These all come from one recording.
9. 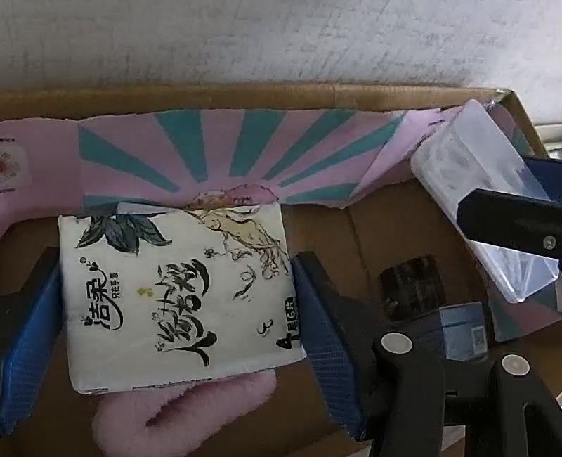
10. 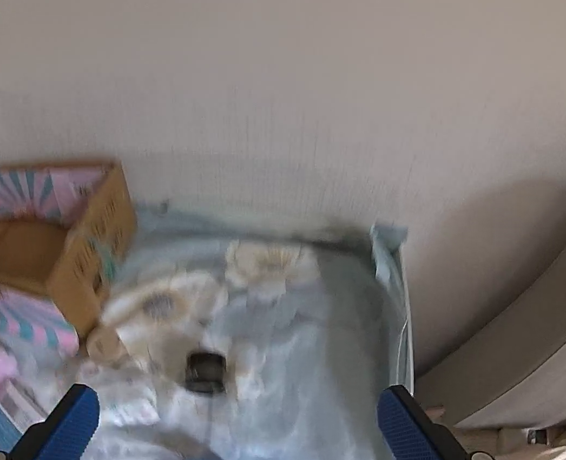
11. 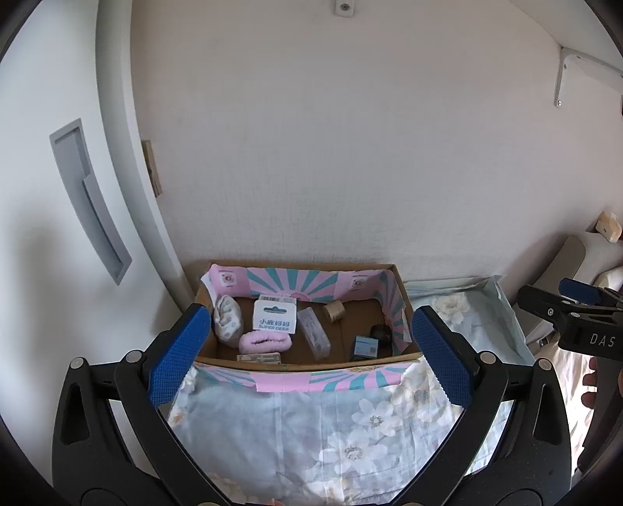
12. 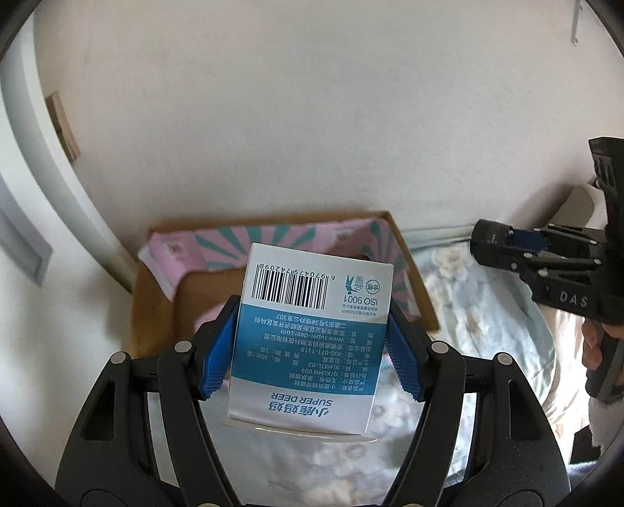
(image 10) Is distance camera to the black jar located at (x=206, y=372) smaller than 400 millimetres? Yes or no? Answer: Yes
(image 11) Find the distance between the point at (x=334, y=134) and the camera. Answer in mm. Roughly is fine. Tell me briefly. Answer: The depth of the point at (x=334, y=134) is 306 millimetres.
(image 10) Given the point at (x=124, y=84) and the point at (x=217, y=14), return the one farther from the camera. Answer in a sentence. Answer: When the point at (x=124, y=84) and the point at (x=217, y=14) are compared by camera distance, the farther is the point at (x=124, y=84).
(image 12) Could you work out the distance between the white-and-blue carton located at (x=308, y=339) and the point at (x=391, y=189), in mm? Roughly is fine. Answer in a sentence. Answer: The actual distance between the white-and-blue carton located at (x=308, y=339) and the point at (x=391, y=189) is close to 253 millimetres.
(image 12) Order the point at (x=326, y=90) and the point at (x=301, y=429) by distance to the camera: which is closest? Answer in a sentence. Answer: From the camera's viewpoint, the closer of the point at (x=326, y=90) and the point at (x=301, y=429) is the point at (x=301, y=429).
